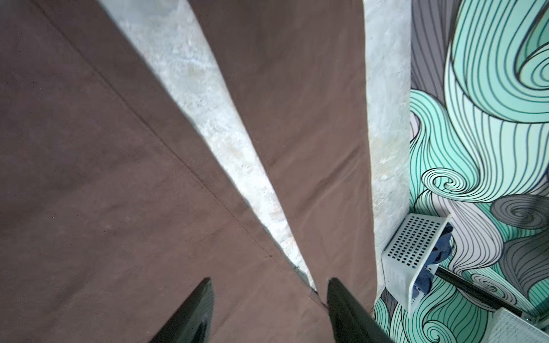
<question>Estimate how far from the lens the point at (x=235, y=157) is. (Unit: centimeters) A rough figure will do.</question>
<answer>21</answer>
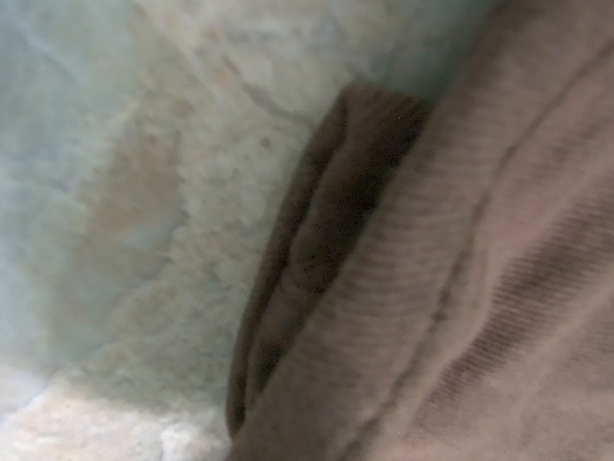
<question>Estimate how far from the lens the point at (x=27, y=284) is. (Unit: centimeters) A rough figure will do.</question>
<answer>6</answer>
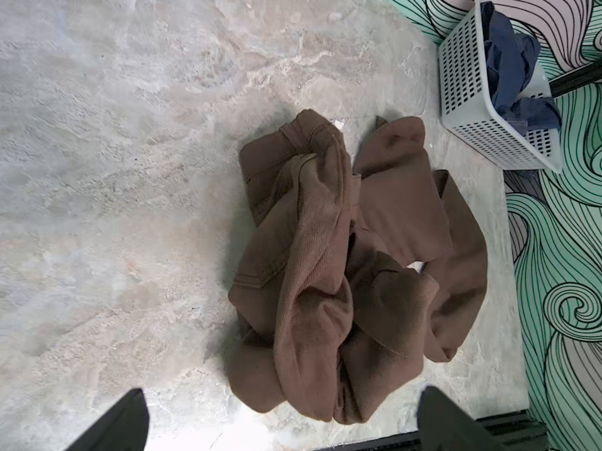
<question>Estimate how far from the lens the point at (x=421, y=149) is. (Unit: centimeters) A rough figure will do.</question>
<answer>49</answer>
